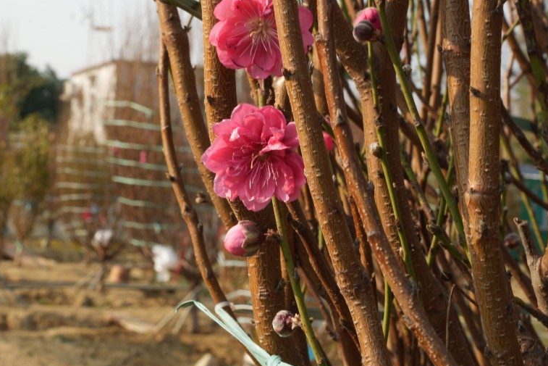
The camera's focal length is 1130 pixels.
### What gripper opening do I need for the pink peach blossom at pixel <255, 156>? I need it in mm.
Approximately 43 mm.

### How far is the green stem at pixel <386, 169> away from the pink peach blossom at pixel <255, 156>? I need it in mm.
Close to 56 mm.

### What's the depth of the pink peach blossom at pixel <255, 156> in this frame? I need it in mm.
I'd say 461 mm.

